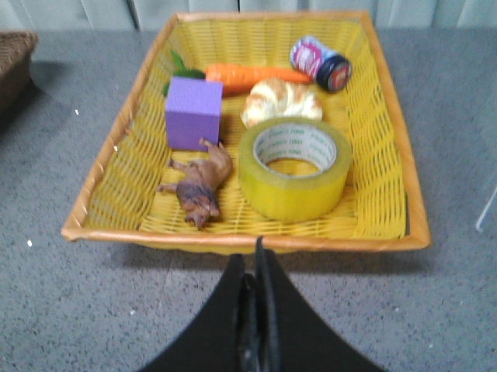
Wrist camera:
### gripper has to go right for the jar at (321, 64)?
yes

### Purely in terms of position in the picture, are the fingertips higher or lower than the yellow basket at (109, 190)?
The fingertips are lower in the picture.

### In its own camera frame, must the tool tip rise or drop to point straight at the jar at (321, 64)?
That's a move up.

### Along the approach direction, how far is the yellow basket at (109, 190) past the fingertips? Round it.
23 centimeters or so.

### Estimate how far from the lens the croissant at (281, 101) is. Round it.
The croissant at (281, 101) sits about 46 centimeters away.

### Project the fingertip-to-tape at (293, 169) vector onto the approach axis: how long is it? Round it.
31 centimeters from the fingertips.

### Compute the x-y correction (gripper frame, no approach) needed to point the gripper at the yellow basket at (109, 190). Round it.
Aligning the claw with the yellow basket at (109, 190) in the gripper frame takes 13 centimeters to the left and 7 centimeters down.

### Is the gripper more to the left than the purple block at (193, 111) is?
no

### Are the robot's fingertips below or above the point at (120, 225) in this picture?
In the picture, the robot's fingertips are below the point at (120, 225).

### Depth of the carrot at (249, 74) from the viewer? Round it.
The camera is 51 centimeters from the carrot at (249, 74).

